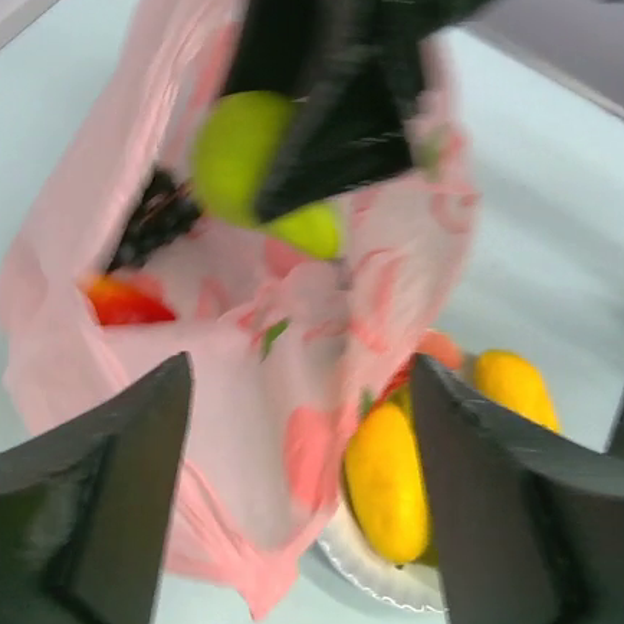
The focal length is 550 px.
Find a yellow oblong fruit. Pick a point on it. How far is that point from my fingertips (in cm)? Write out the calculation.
Where the fingertips would meet: at (300, 363), depth ≈ 14.9 cm
Yellow oblong fruit: at (506, 377), depth ≈ 42.9 cm
Ahead = object depth - fingertip depth = 42.9 - 14.9 = 28.0 cm
Right of the fingertips ≈ 15.7 cm
Down from the fingertips ≈ 4.5 cm
Total distance = √(ahead² + right² + down²) = √(28.0² + 15.7² + 4.5²) = 32.4 cm
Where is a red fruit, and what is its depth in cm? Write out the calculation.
Pixel: (117, 301)
Edge pixels: (130, 285), (132, 323)
Span in pixels = √((132 - 130)² + (323 - 285)²) = 38 px
Actual span ≈ 3.3 cm
Depth = focal length × actual span / span in pixels = 550 × 3.3 / 38 = 47.8 cm
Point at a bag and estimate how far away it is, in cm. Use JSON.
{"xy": [292, 337], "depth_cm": 43.7}
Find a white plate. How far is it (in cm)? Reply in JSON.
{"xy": [410, 588], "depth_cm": 40.0}
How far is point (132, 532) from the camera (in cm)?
9.8
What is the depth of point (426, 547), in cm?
39.9
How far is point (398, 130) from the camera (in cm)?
24.1
